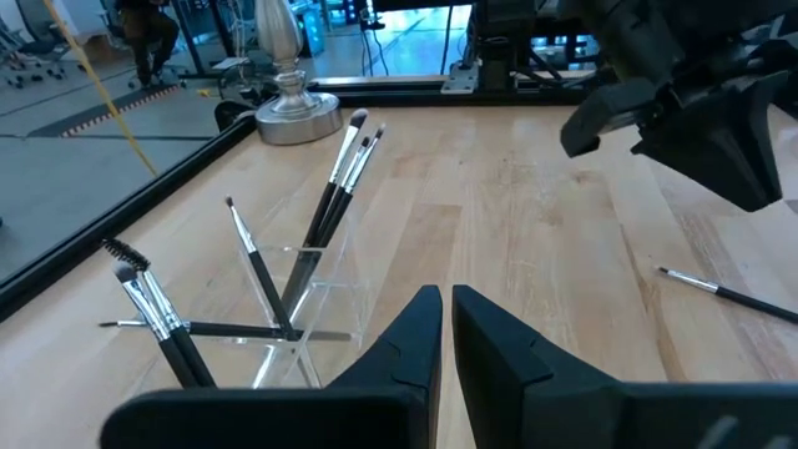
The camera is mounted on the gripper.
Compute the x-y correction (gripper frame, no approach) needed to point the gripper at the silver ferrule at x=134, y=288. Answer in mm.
129 mm to the left and 30 mm down.

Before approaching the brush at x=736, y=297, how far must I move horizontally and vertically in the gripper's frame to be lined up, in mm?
229 mm to the right and 87 mm down.

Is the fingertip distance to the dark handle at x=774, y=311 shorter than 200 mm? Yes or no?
No.

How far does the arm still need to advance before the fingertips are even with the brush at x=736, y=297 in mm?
157 mm.

